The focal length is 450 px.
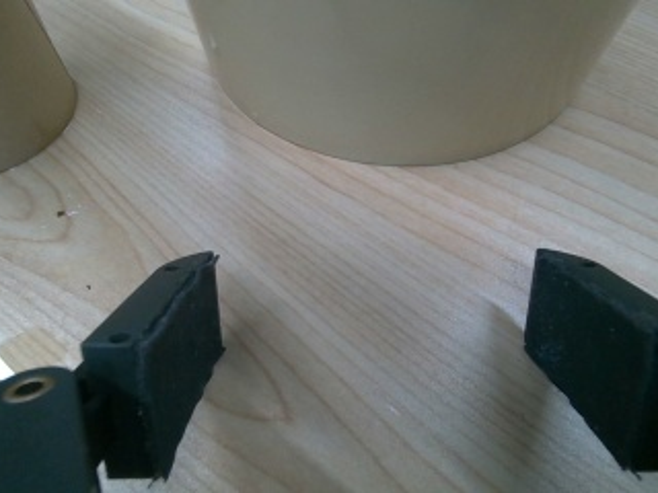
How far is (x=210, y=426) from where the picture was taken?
97 millimetres

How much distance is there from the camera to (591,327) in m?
0.07

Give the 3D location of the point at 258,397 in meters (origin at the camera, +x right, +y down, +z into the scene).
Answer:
(-0.016, 0.034, 0.100)

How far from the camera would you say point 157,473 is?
0.06 metres

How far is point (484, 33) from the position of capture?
93 millimetres

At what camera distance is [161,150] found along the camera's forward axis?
136 millimetres

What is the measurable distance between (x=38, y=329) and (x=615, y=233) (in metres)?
0.15

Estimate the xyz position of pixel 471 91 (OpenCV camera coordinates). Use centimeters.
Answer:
(3.5, -3.8, 10.7)

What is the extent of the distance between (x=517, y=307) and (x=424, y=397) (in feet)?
0.11

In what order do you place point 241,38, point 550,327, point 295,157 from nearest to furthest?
1. point 550,327
2. point 241,38
3. point 295,157

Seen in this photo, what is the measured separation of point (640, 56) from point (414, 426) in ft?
0.50

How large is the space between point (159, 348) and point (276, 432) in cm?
4.4

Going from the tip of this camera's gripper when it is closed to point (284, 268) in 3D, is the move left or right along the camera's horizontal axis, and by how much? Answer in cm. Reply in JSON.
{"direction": "left", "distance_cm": 2.2}

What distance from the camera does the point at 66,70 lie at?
154 millimetres

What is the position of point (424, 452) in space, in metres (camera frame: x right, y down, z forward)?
(0.020, 0.044, 0.094)

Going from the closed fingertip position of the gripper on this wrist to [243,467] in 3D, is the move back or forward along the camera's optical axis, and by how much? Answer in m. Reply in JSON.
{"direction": "back", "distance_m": 0.019}

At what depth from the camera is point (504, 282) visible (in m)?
0.11

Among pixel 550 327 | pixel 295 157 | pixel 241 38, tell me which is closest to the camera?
pixel 550 327

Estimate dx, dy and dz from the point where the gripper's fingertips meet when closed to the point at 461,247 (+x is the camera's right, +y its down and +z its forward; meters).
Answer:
(0.025, -0.006, 0.006)

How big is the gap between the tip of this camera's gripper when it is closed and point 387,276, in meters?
0.005

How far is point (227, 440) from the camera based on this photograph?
0.10 metres

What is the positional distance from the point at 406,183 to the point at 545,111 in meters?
0.04

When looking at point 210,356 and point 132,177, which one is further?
point 132,177

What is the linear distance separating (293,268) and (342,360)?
27 millimetres

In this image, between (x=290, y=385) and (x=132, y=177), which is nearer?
(x=290, y=385)

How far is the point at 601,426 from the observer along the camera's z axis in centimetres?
7.0

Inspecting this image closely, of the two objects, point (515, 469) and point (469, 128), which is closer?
point (515, 469)
